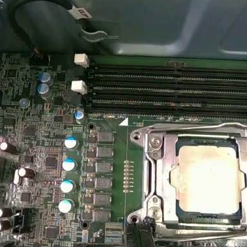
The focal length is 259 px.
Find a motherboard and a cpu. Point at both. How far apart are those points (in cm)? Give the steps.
Motherboard: pixel (46, 162), depth ≈ 17.8 cm
Cpu: pixel (206, 178), depth ≈ 16.9 cm
Offset in the image plane ≈ 10.8 cm
Depth offset = 17.8 - 16.9 = 0.9 cm
Straight-line distance = √(offset in the image plane² + depth offset²) = √(10.8² + 0.9²) = 10.8 cm
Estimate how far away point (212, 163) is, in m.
0.17
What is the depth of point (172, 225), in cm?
16.8
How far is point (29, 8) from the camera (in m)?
0.15
